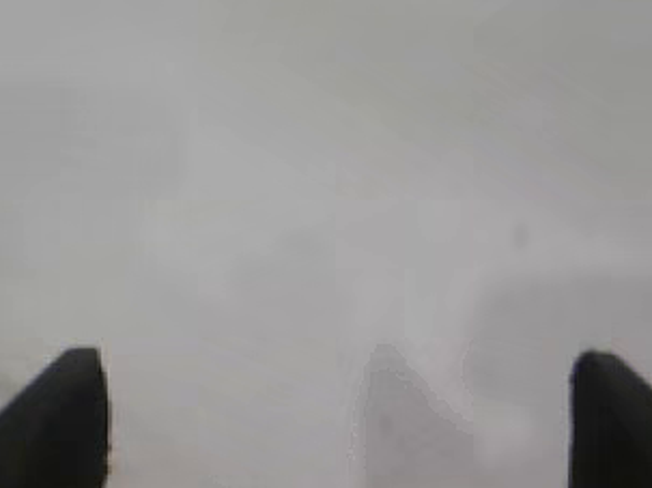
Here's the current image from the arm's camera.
please estimate depth for the point at (80, 205)
(Unit: metres)
Looks like 0.303 m.
Where along the depth axis is the point at (366, 158), counting from the camera? (Unit: metres)
Estimated at 0.298 m.
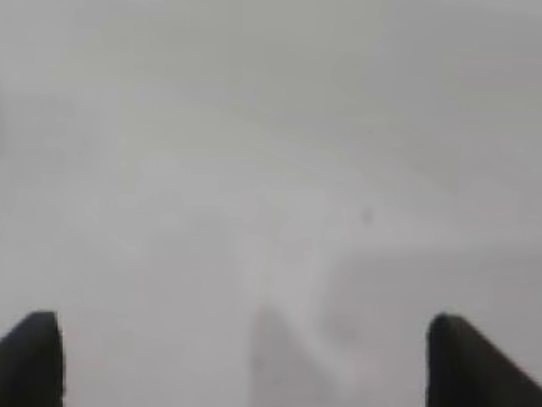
please estimate depth for the point at (68, 143)
(Unit: metres)
Looks like 0.328 m.
Where along the depth axis is the point at (334, 253), counting from the camera? (Unit: metres)
Estimated at 0.294 m.
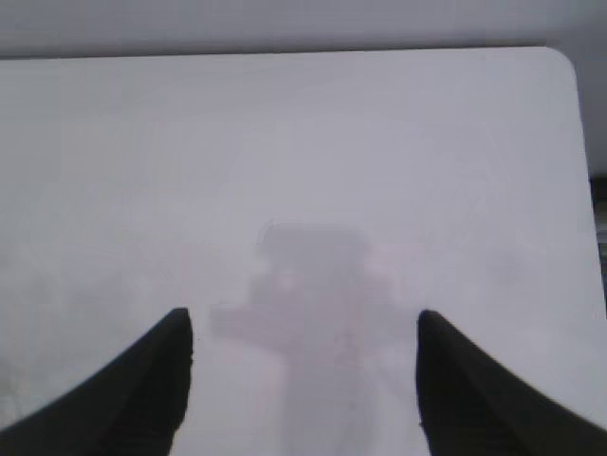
please estimate depth for the point at (394, 438)
(Unit: metres)
Looks like 0.411 m.
Where along the depth axis is the point at (407, 392), counting from the camera? (Unit: metres)
Estimated at 0.417 m.
